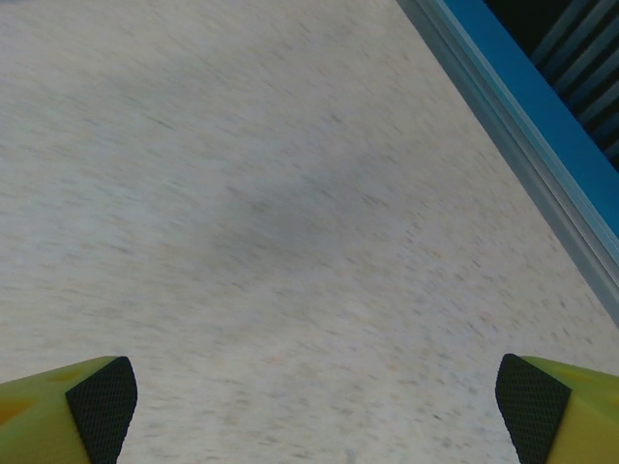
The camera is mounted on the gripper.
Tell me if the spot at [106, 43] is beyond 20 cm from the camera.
yes
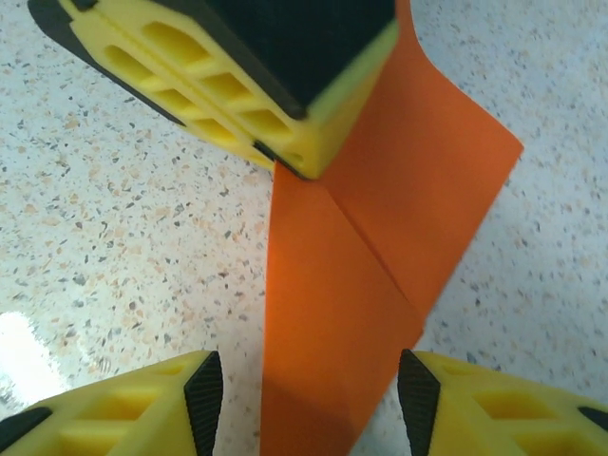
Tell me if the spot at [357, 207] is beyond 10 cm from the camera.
yes
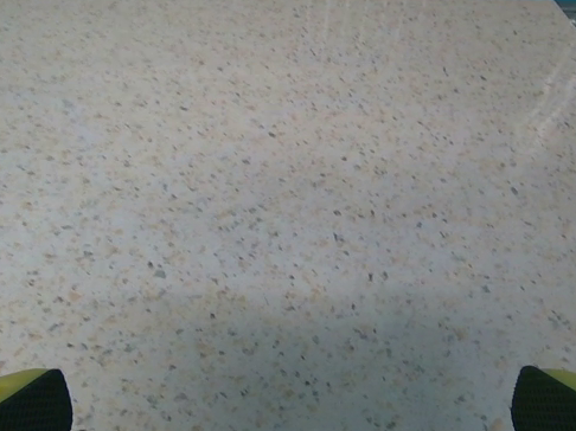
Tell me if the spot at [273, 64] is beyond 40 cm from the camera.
no
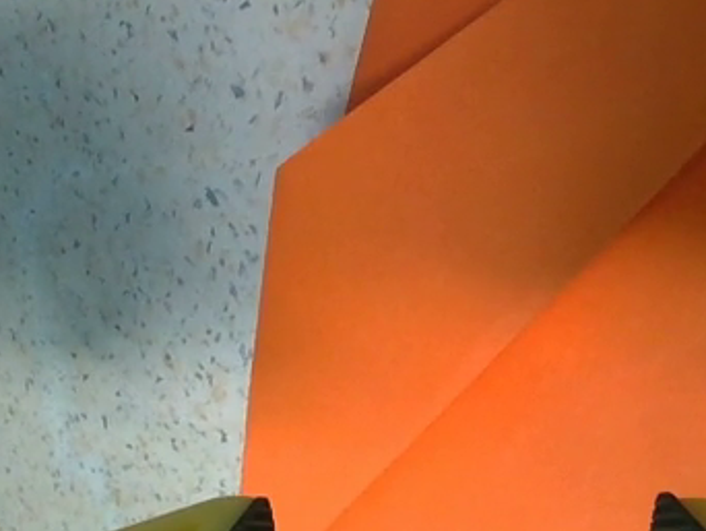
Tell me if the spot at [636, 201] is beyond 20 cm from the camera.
no
